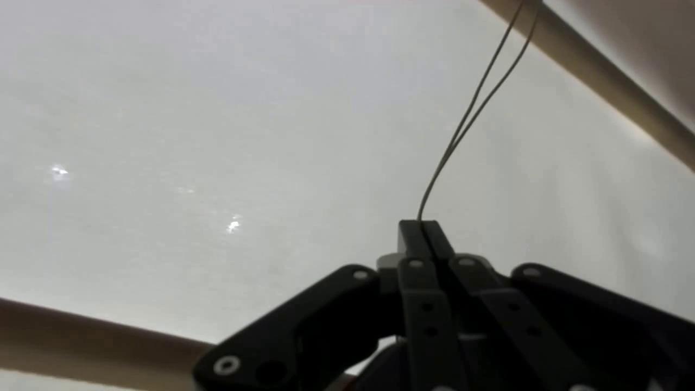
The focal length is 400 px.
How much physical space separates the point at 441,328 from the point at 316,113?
17.0 cm

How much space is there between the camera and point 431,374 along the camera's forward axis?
73 millimetres

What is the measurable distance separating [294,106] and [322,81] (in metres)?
0.02

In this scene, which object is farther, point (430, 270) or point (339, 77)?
point (339, 77)

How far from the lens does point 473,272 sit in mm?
123

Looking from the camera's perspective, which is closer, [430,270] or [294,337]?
[294,337]

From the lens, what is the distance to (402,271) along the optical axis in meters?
0.12

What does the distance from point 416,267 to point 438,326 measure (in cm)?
3.6

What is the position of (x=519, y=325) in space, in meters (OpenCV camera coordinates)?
(0.039, 0.029, 0.091)

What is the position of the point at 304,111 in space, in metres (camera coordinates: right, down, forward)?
(-0.026, -0.051, 0.233)

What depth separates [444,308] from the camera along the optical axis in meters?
0.10

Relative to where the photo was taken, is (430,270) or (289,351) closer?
(289,351)

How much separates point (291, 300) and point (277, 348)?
0.063ft

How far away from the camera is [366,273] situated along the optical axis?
12.1cm

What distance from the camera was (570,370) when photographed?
74 mm

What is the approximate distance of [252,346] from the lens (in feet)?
0.30

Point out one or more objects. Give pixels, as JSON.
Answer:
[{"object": "thin pull cord", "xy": [438, 170]}]

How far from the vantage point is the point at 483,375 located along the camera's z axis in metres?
0.08
